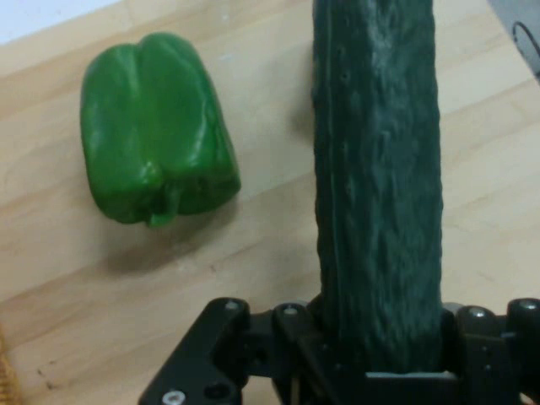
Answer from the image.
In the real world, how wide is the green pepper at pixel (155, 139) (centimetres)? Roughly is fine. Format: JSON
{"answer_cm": 6}
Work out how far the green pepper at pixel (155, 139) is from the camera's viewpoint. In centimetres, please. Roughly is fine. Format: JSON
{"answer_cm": 22}
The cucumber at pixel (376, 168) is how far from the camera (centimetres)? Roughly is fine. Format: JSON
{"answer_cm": 12}
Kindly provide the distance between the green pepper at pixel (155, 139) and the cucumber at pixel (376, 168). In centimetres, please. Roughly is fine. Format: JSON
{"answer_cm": 13}
